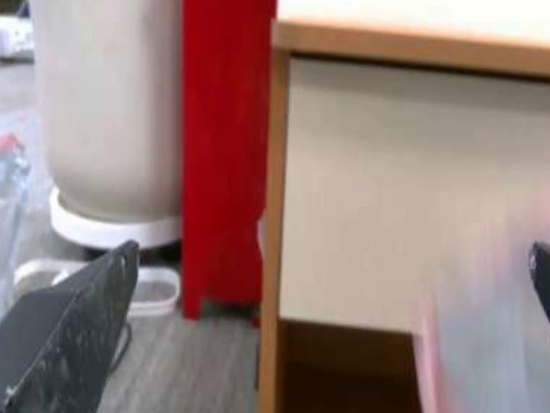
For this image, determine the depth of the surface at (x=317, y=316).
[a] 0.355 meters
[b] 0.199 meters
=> [a]
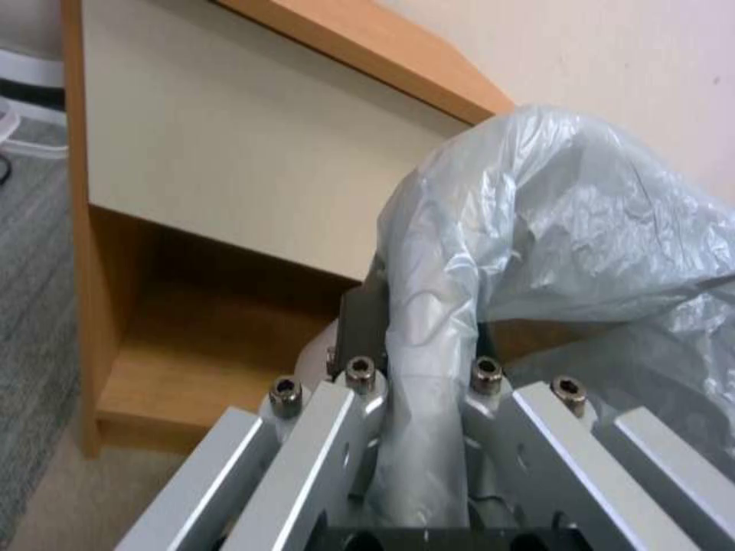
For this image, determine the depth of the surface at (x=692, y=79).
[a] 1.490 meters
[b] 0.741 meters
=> [b]
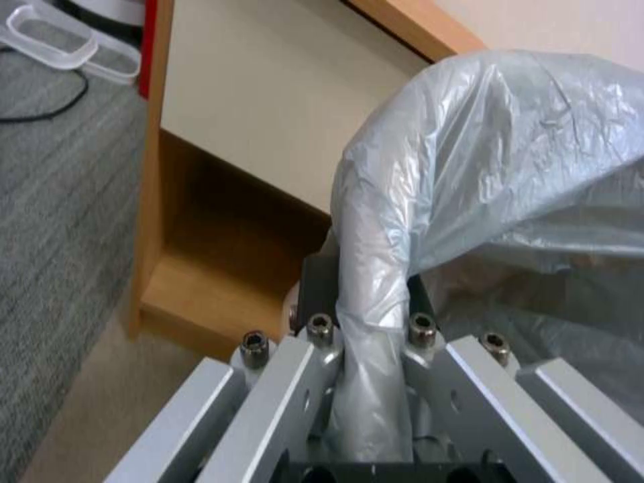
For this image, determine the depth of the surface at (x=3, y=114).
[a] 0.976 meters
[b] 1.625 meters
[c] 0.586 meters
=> [c]
